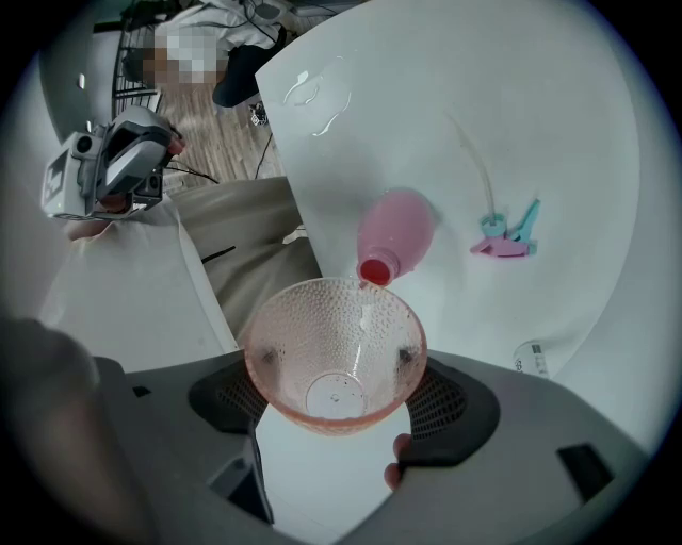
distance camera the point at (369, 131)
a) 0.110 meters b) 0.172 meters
b
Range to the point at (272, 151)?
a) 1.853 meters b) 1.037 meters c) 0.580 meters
b
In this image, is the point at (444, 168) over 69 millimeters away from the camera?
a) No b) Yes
b
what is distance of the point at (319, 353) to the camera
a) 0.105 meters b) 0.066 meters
a
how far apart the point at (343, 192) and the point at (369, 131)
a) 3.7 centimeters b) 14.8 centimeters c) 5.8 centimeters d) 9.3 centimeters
d
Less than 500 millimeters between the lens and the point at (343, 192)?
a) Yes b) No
a
